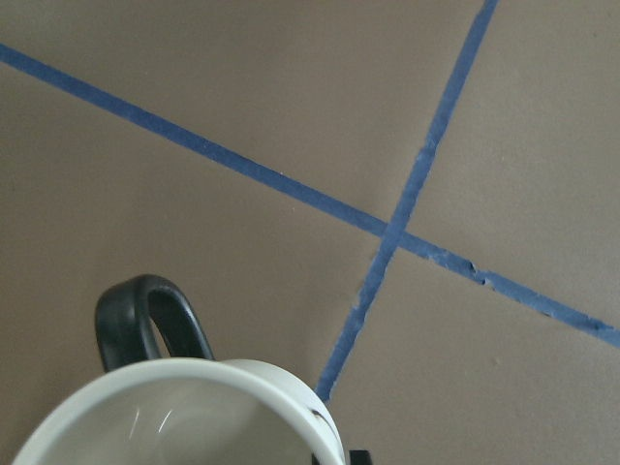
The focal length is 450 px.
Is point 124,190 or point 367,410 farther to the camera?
point 124,190

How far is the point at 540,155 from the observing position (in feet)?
0.825

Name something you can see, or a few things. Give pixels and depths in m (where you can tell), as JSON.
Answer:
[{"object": "handle", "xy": [145, 321], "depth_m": 0.120}, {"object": "mug", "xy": [183, 422]}]

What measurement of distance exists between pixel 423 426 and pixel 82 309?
18.6 centimetres

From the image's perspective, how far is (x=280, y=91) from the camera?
0.261m

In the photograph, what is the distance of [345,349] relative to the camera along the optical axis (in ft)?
0.759

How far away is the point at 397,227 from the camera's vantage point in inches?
9.61

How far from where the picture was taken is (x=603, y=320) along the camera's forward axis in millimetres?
233

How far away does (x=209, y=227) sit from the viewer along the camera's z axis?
245mm

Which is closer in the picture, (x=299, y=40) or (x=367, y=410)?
(x=367, y=410)

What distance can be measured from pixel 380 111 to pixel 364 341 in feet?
0.422

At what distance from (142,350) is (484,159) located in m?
0.209

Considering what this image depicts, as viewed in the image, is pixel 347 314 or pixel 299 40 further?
pixel 299 40

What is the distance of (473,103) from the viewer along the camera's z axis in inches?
10.16

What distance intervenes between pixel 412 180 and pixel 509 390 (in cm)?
12.0

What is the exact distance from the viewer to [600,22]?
0.878 feet

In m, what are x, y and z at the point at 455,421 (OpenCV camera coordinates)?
(0.073, 0.094, 0.224)

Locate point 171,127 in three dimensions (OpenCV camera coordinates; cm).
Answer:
(-7.9, -6.1, 25.6)
